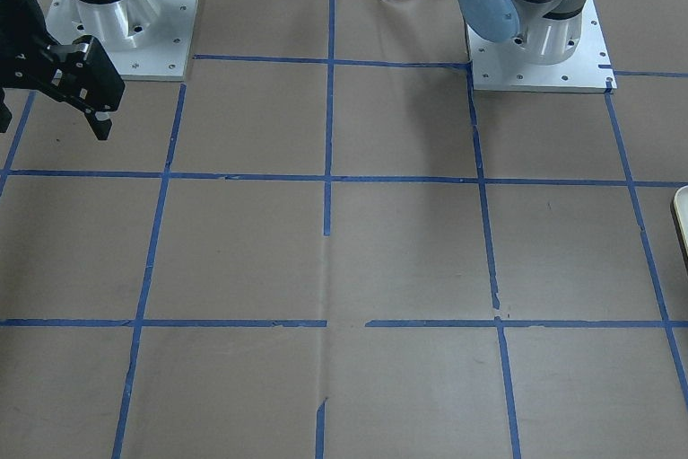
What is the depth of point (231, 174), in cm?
96.5
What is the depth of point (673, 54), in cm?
114.9
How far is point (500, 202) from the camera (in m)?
0.962
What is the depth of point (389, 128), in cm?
103.2
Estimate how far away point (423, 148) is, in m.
1.007
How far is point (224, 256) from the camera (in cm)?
89.9
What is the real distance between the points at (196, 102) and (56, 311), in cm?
39.7
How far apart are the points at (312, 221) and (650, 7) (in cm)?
80.1
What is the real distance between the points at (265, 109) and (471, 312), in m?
0.474
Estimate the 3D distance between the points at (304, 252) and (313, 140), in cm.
20.2
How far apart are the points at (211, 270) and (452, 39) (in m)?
0.603
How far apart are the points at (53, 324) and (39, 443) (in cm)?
15.3
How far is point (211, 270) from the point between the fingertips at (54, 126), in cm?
36.1
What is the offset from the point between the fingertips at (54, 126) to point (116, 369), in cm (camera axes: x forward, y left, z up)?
24.1, 4.4, -27.3
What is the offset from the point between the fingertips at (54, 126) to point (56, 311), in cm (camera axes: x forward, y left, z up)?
27.9, 14.0, -20.3
